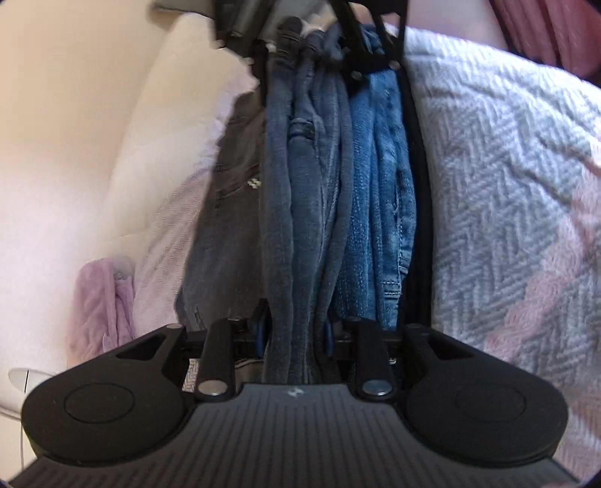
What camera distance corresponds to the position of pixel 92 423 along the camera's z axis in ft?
0.130

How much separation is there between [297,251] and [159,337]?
0.223 ft

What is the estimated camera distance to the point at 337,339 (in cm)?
10.0

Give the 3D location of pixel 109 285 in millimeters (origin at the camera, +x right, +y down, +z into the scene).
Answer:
(-394, 89, 499)

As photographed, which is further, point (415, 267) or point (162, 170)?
point (162, 170)

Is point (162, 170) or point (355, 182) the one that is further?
point (162, 170)

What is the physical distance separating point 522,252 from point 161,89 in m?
0.617

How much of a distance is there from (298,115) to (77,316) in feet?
1.862

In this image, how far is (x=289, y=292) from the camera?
0.119 m

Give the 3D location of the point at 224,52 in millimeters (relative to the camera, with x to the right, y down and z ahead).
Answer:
(-140, -378, 453)

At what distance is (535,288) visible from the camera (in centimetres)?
9.6

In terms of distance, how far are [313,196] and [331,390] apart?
0.089 m

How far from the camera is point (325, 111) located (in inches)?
5.88

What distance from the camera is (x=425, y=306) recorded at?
142 mm

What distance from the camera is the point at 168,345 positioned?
0.261 feet

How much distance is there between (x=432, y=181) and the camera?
0.154 m

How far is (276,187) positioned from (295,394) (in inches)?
3.63

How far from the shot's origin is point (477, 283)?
121 mm

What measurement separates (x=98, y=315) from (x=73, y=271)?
16.18 inches

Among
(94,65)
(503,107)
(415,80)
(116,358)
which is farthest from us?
(94,65)

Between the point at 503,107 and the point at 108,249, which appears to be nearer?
the point at 503,107

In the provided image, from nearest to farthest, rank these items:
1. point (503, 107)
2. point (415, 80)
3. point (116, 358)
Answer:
point (116, 358), point (503, 107), point (415, 80)

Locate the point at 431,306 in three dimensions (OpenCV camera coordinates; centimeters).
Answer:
(7.5, 3.5, 14.0)
